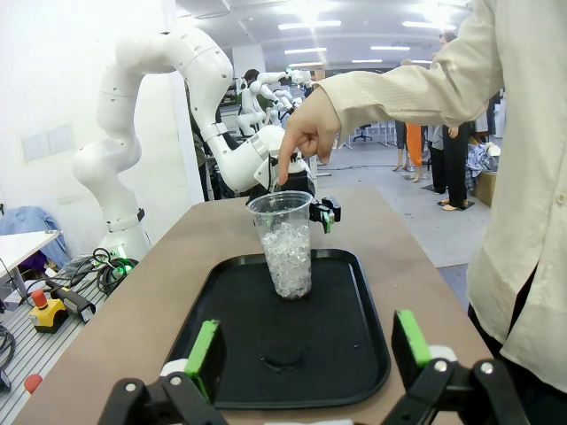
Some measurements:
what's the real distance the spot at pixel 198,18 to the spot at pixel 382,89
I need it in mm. The spot at pixel 198,18 and the spot at pixel 382,89 are 4308 millimetres apart.
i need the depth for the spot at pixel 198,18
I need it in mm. The spot at pixel 198,18 has a depth from the camera of 3605 millimetres.
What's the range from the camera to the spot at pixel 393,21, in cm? The estimated depth of the spot at pixel 393,21 from the camera is 445.7 centimetres.
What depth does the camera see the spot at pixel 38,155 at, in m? Along the camera's viewing axis, the spot at pixel 38,155 is 1.877 metres out.
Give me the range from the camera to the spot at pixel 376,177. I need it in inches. Seen from the camera, the spot at pixel 376,177 lies at a depth of 174.3 inches.
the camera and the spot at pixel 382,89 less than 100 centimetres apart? Yes.
